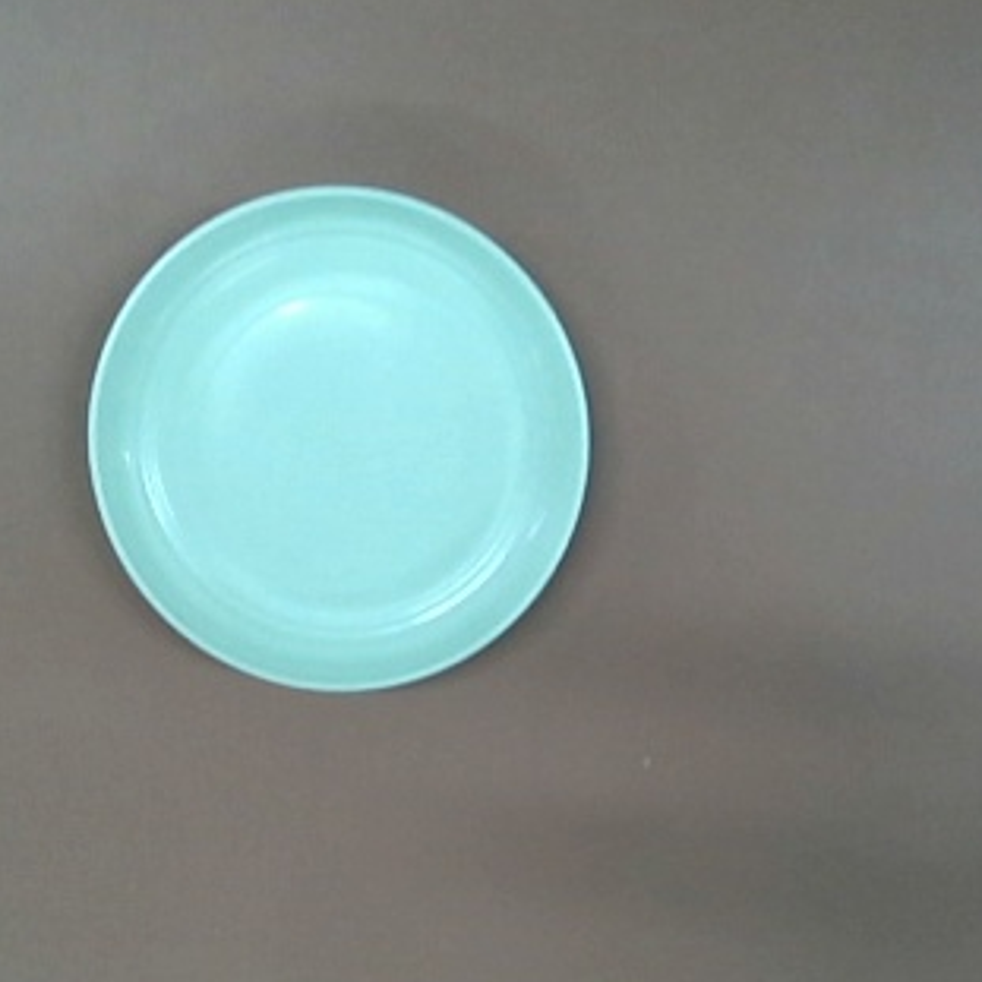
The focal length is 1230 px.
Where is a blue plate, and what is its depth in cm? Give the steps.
Location: (339, 408)
Edges: (339, 187), (339, 689)
Span in pixels = 689 - 187 = 502 px
Actual span ≈ 20.0 cm
Distance from the camera = focal length · actual span / span in pixels = 1230 · 20.0 / 502 = 49.0 cm
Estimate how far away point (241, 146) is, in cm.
48.2
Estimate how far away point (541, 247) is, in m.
0.49
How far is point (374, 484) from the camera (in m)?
0.51
